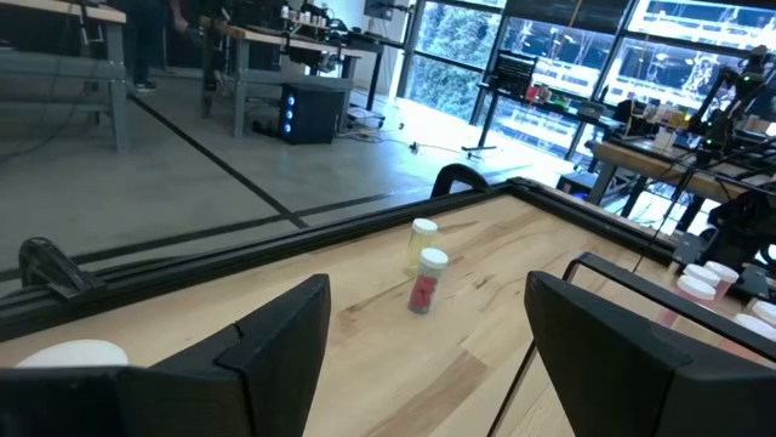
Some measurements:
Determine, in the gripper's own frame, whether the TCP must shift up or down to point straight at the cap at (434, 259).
down
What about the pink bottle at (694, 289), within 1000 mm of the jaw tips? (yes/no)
yes
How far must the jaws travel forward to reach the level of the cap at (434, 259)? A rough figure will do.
approx. 9 in
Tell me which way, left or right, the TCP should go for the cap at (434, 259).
right
